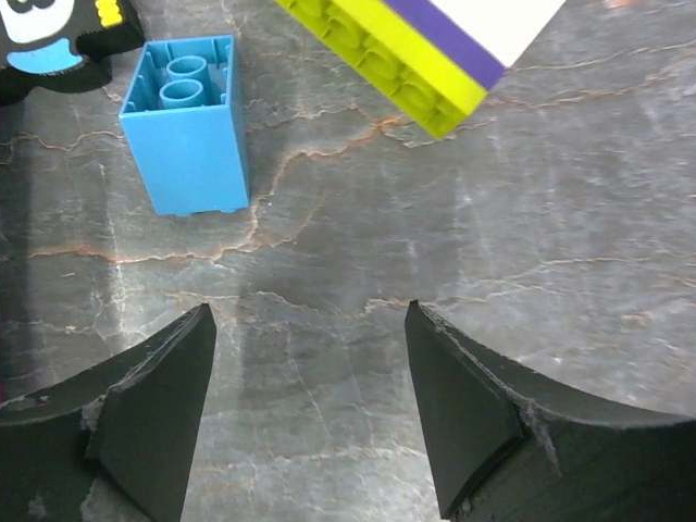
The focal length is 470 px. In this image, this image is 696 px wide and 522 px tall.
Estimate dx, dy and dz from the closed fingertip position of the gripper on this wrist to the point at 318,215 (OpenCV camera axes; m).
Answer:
(0.001, -0.034, 0.022)

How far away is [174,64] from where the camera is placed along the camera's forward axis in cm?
14.4

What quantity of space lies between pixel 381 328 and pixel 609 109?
11.8 cm

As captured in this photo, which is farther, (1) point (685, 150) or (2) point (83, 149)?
(1) point (685, 150)

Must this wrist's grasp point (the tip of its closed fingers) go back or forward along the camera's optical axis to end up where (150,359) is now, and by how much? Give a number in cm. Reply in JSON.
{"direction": "back", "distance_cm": 5.3}

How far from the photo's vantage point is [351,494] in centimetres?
17.5

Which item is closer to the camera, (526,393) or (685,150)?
(526,393)

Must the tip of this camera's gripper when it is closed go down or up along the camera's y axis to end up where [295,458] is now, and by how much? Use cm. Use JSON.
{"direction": "down", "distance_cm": 5.6}

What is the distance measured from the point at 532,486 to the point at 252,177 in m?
0.133

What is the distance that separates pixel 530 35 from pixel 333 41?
0.061m

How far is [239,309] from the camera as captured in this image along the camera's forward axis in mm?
169

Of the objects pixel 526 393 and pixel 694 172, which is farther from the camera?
pixel 694 172

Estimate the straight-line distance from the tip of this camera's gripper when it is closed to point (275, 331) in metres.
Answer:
0.027

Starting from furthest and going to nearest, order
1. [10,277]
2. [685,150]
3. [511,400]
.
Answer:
[685,150] > [10,277] > [511,400]

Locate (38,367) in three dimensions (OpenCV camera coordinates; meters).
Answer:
(-0.113, 0.039, 0.163)

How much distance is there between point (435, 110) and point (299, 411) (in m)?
0.116

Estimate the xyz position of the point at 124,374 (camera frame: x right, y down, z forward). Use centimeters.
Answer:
(-4.3, 2.2, 8.7)

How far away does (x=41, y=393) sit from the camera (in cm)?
8.0

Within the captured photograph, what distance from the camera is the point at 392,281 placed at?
17.4 centimetres

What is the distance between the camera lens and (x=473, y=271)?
177 millimetres

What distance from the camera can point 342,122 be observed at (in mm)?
171

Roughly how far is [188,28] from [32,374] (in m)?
0.138

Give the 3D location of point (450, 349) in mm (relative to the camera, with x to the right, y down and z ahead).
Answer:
(23, 20, 106)

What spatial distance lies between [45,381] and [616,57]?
24.2 centimetres

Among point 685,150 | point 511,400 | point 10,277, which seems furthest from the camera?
point 685,150

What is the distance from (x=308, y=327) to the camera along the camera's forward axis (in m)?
0.172

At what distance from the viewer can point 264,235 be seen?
16.9cm
